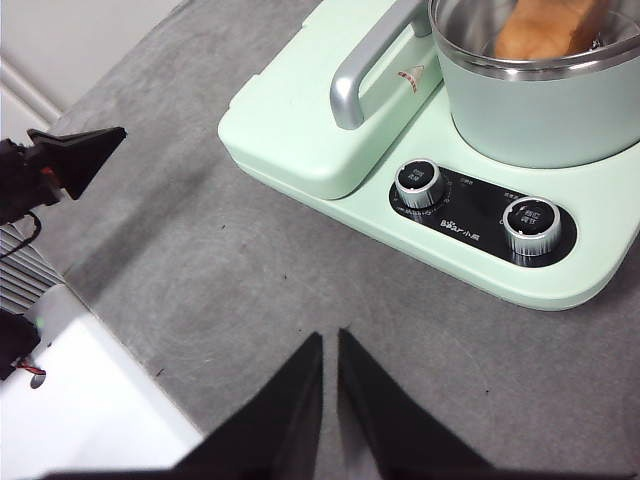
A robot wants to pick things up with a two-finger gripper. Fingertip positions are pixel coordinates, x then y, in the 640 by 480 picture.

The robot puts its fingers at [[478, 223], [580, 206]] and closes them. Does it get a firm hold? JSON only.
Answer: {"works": true}

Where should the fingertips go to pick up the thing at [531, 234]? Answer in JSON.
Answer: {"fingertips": [[486, 232], [580, 230]]}

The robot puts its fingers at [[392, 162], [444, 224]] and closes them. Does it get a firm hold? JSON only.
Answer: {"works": true}

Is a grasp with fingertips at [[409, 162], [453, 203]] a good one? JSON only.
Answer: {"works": true}

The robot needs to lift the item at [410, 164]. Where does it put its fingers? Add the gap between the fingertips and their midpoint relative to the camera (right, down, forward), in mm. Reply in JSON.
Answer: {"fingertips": [[401, 156], [446, 222]], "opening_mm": 76, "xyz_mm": [71, -38, 340]}

